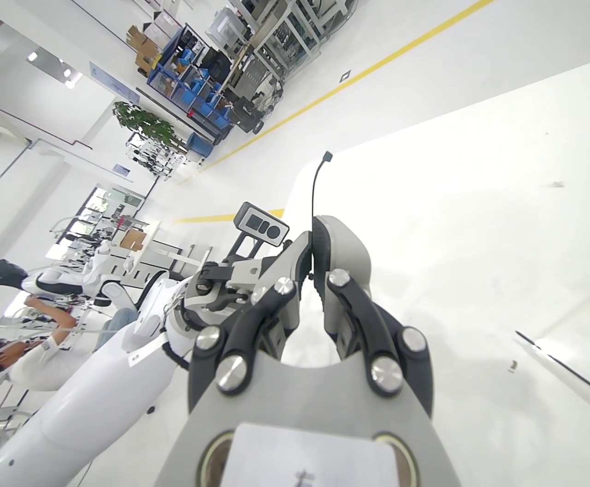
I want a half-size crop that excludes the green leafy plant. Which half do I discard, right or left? left
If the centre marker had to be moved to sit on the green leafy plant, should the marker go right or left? left
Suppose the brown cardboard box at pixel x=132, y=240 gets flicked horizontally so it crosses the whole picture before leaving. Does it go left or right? right
